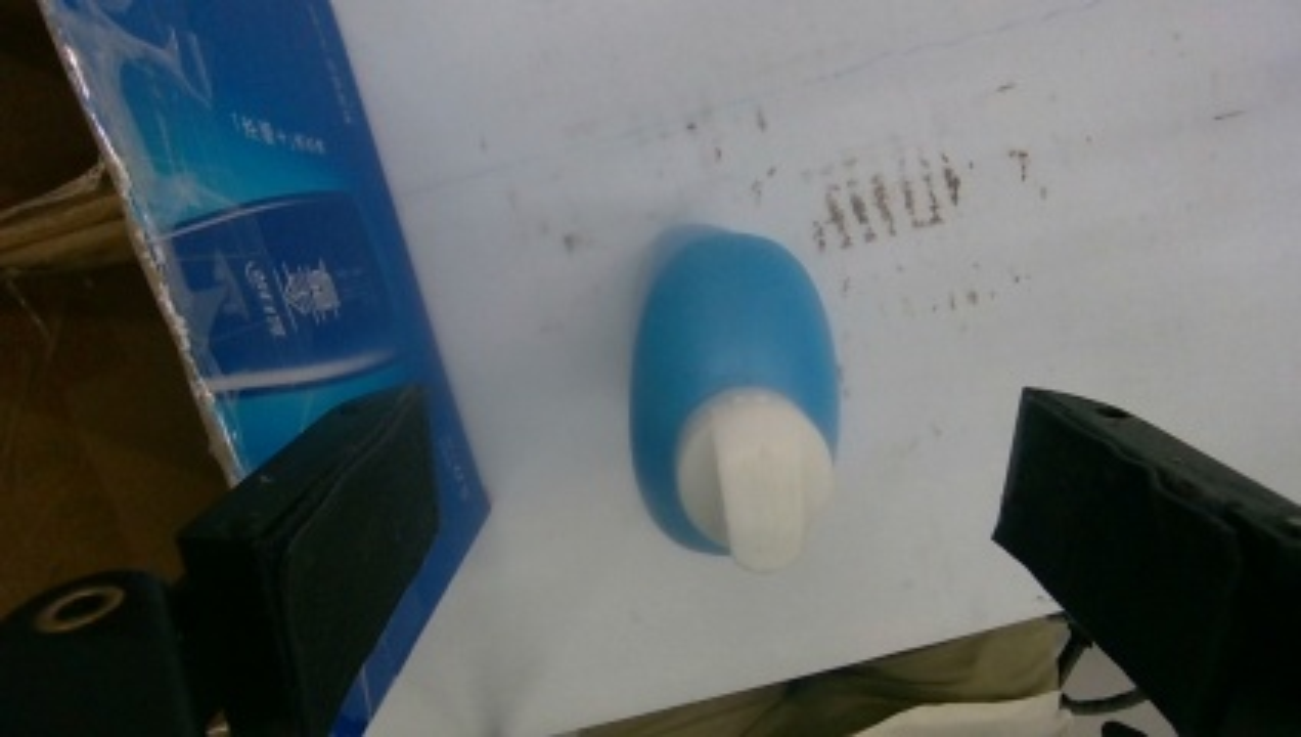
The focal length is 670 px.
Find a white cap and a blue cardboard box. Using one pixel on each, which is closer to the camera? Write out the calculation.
White cap: at (753, 446), depth ≈ 13.4 cm
Blue cardboard box: at (213, 84), depth ≈ 18.2 cm
Comparison: 13.4 < 18.2
Closer to the camera: white cap
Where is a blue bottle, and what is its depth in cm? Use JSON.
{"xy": [734, 354], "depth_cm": 15.7}
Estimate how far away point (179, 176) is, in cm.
15.9
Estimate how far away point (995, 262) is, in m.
0.320
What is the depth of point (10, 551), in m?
0.197
